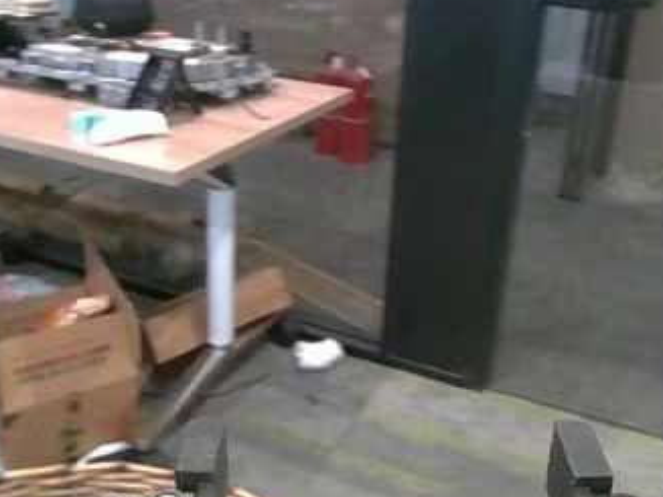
real distance the surface at (94, 378) to the surface at (495, 106) (meters): 0.8
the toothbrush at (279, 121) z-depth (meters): not in view
the surface at (475, 25) range from camera (meters): 1.3
